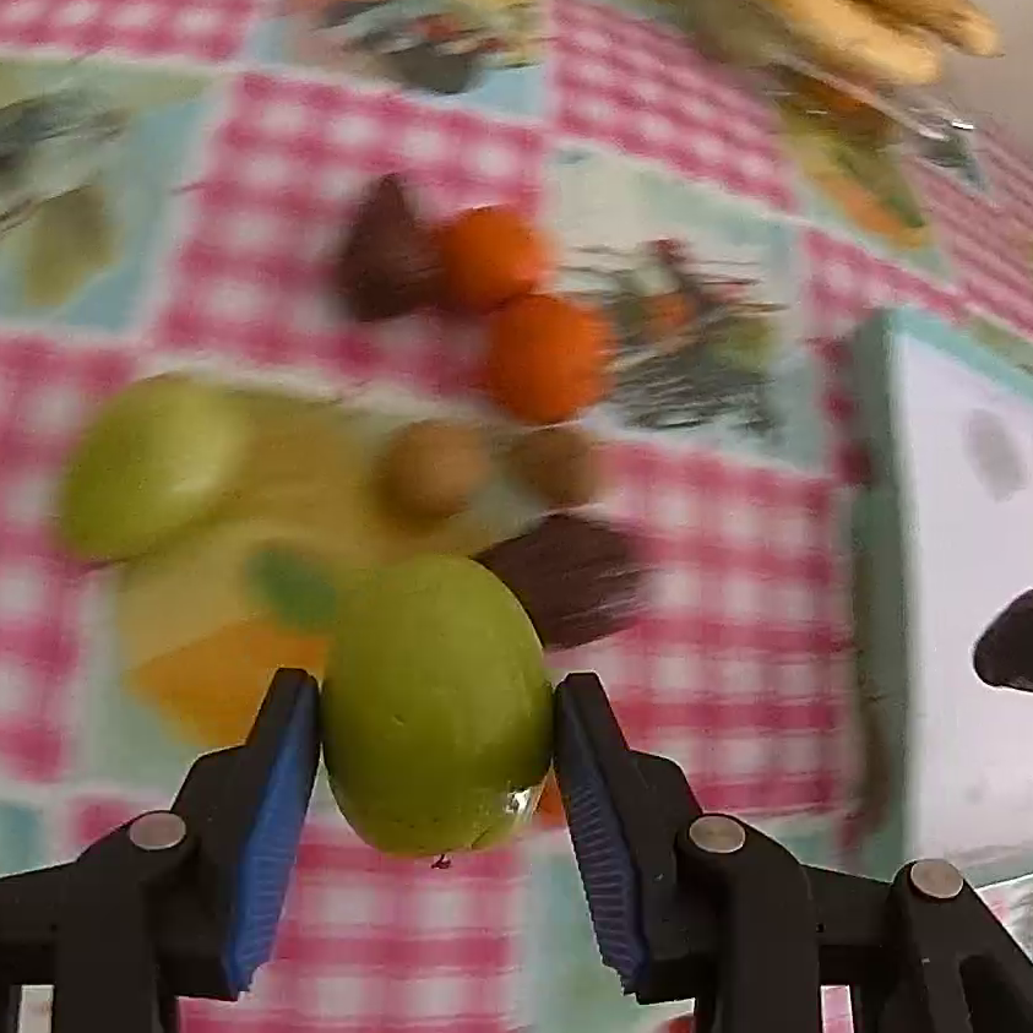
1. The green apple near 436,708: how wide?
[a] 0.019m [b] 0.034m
b
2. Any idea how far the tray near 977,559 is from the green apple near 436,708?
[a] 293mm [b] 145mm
a
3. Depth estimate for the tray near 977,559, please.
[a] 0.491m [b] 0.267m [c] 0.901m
b
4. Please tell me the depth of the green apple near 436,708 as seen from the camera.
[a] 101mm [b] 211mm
a
